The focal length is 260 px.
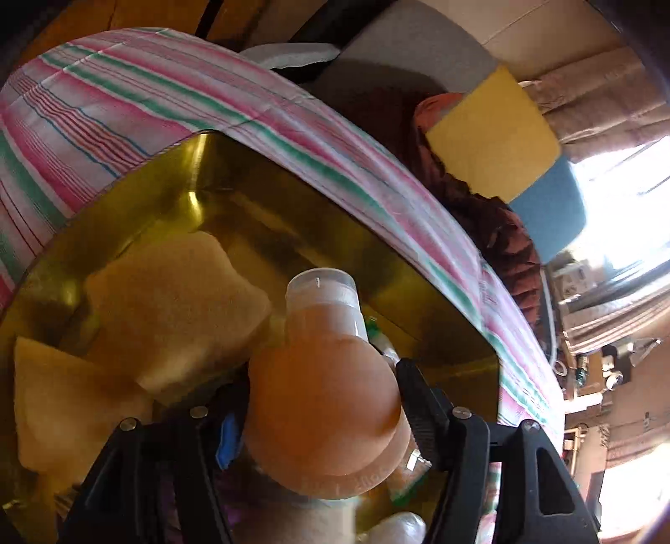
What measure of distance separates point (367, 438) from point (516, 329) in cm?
42.8

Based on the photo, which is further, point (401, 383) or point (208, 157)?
point (208, 157)

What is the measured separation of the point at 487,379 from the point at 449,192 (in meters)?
0.484

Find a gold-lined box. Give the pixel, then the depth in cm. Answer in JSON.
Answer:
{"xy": [235, 201], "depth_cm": 15.3}

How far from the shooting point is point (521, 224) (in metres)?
0.488

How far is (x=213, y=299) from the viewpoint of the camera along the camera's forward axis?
3.55 inches

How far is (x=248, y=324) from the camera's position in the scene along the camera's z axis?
0.310ft

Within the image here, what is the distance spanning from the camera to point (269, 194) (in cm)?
14.5

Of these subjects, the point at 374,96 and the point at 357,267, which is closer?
the point at 357,267

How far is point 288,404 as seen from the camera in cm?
8.1

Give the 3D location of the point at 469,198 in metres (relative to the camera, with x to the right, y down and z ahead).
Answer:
(0.377, -0.252, 0.589)

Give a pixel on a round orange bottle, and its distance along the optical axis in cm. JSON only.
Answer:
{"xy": [323, 414], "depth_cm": 7.9}

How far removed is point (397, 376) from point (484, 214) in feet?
1.884

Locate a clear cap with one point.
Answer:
[323,289]

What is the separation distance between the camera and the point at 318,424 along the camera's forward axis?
3.04 inches

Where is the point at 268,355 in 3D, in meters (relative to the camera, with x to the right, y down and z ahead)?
(-0.023, 0.024, 0.094)

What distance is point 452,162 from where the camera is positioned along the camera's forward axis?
0.688 metres

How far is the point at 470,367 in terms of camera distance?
0.635 ft

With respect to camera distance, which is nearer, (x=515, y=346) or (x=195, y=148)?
(x=195, y=148)

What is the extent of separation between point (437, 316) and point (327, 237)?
9.6 cm
